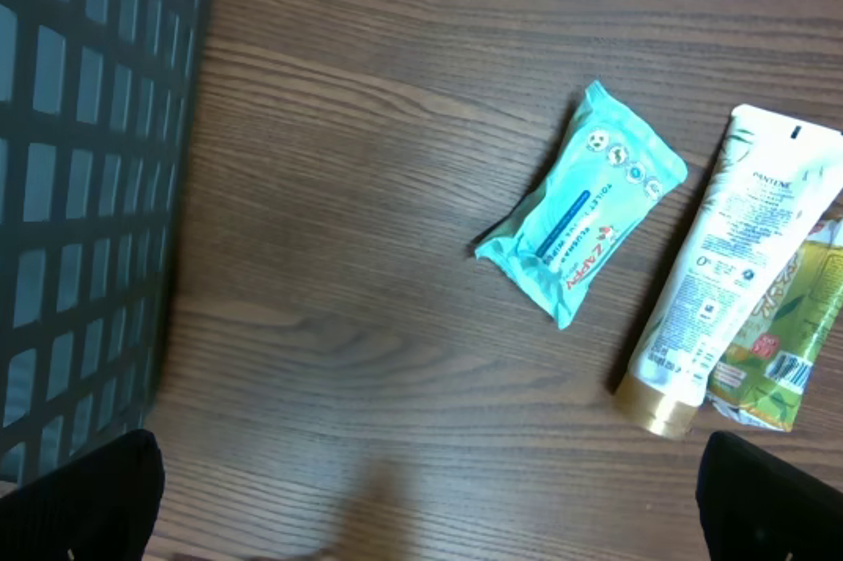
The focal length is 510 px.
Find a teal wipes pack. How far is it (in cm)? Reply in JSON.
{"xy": [617, 170], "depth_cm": 30.4}
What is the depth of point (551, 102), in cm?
32.8
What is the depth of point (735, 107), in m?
0.328
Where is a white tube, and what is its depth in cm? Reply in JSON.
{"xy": [788, 161], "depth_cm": 30.8}
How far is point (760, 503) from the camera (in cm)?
7.3
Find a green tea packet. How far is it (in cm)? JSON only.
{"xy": [760, 374], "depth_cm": 30.3}
